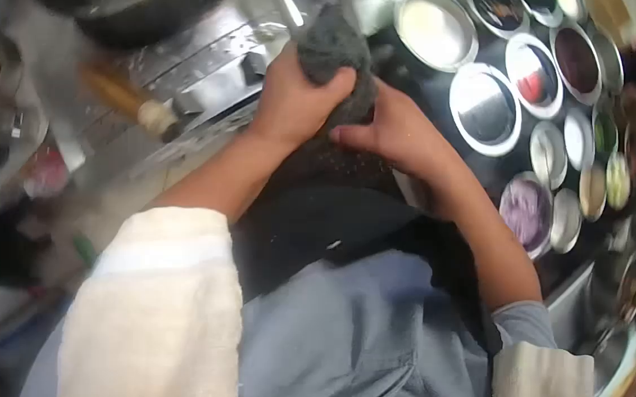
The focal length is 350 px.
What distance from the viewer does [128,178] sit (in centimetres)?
78.1

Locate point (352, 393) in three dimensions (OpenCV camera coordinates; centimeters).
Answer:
(2.5, 10.5, 16.8)

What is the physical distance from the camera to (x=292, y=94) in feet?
1.03

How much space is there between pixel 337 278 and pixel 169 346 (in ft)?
0.43

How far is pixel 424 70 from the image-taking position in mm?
915

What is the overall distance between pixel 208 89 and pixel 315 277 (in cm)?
49.2

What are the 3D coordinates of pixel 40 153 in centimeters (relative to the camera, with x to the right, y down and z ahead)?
(-69.5, -12.2, 66.5)

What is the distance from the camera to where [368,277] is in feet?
0.84

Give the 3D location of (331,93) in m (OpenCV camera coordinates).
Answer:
(0.017, -0.100, 0.323)

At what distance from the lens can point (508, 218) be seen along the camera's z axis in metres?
0.61

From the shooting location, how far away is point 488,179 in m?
0.74

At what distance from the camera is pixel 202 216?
0.22m

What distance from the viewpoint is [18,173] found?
67.2 centimetres

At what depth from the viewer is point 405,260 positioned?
28.4 centimetres
